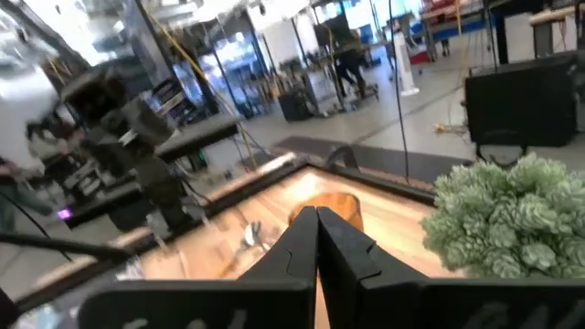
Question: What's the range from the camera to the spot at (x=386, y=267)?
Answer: 0.06m

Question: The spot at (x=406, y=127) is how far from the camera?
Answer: 3.30m

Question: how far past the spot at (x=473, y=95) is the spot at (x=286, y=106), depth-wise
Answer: 3.16m

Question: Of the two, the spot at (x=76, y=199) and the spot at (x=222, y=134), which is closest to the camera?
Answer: The spot at (x=76, y=199)

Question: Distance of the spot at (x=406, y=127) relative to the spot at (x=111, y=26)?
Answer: 4.41m

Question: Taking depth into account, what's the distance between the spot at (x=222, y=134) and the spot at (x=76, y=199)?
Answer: 0.82m

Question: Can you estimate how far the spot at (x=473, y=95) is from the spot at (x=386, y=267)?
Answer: 2.50m

